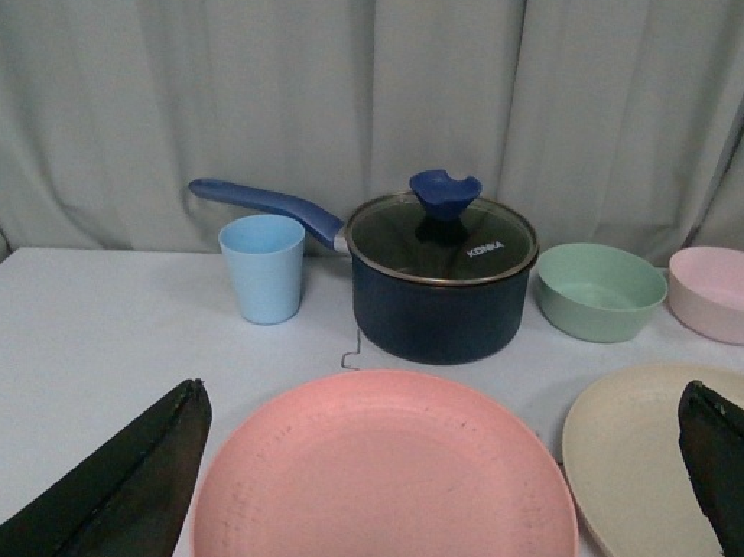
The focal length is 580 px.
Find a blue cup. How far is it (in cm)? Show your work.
Position in the image: (262, 284)
Endpoints: (261, 215), (261, 323)
Size in the image = 323 - 215 = 108 px
Real size ≈ 10.2 cm
Depth = focal length · real size / size in the image = 580 · 10.2 / 108 = 54.8 cm
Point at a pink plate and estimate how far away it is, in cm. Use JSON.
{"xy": [372, 485], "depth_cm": 38.5}
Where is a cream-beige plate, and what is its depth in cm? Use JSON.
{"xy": [621, 456], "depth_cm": 40.6}
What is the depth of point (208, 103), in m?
0.537
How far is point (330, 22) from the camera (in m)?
0.487
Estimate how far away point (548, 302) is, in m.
0.542
